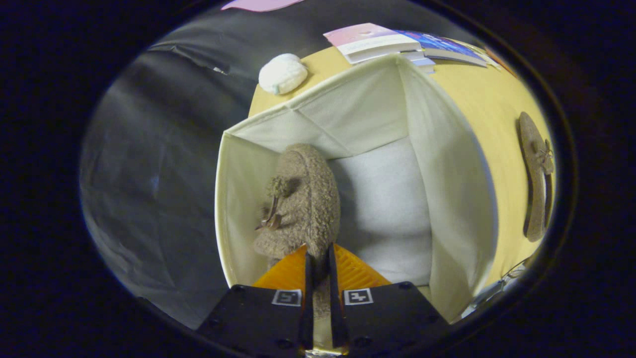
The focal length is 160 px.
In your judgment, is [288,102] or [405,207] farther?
[405,207]

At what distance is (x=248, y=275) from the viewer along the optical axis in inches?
5.59

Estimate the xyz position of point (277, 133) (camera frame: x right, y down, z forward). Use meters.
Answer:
(-0.051, -0.067, 0.170)

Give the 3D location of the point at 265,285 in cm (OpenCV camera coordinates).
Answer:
(-3.3, 6.7, 7.4)

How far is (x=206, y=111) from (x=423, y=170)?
0.67 m

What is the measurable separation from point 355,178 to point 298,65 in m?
0.35

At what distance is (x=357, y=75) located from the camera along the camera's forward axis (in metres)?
0.09

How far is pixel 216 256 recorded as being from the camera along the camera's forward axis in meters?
0.42

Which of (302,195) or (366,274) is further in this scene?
(302,195)

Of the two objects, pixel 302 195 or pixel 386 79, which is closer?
pixel 386 79

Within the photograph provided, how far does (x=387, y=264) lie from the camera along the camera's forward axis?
0.20 meters

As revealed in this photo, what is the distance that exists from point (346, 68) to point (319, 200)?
0.39m

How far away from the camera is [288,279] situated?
0.08 m

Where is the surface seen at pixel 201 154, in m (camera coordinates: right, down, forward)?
(-0.400, -0.118, 0.428)

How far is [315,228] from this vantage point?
0.421 ft

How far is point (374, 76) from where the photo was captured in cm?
9.4

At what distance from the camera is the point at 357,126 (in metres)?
0.17

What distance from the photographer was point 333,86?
0.339 ft

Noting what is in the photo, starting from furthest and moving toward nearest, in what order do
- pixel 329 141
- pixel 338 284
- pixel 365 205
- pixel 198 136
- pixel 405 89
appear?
pixel 198 136 → pixel 365 205 → pixel 329 141 → pixel 405 89 → pixel 338 284

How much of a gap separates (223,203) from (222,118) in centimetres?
54.3

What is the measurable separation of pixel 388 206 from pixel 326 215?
11.9 centimetres

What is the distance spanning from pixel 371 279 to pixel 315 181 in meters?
0.11

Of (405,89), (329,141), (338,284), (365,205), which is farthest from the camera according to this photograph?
(365,205)
